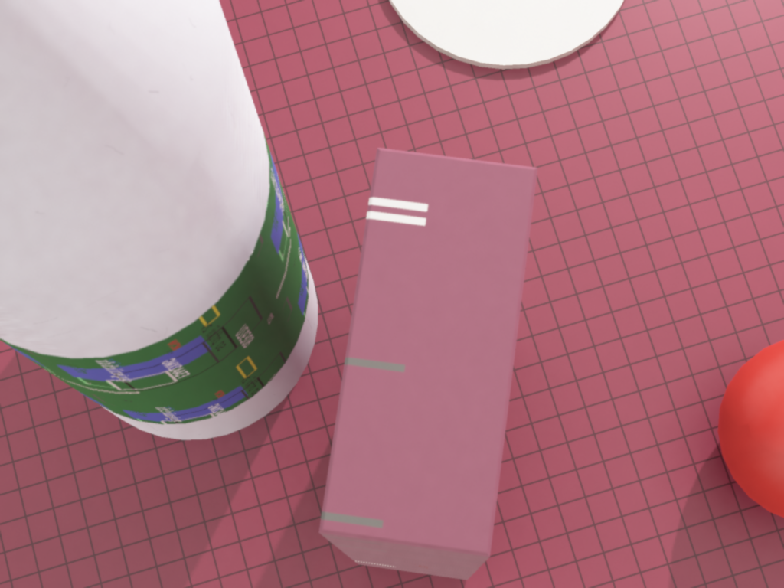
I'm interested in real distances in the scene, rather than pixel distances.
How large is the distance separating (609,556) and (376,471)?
192 mm

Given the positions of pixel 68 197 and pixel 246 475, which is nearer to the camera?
pixel 68 197

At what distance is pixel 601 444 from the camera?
479 millimetres

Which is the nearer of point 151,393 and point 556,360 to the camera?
point 151,393

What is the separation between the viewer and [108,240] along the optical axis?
0.257 m

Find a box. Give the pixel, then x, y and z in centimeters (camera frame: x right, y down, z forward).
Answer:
(429,364), at (0.8, 1.5, 30.7)

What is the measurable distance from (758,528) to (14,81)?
0.328 m

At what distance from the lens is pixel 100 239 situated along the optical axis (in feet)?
0.840

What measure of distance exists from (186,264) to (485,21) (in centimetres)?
24.7

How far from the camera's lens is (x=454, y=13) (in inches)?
20.19

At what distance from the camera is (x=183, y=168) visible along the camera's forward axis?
0.260 metres

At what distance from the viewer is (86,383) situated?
374 mm

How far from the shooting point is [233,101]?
27.9 centimetres

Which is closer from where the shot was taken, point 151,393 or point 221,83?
point 221,83

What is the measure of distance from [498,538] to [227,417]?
101 millimetres

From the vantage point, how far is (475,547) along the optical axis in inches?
11.72

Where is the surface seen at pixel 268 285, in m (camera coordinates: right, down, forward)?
(-0.033, -0.002, 0.370)

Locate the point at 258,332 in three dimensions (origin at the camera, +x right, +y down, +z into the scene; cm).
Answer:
(-3.7, 1.1, 39.0)
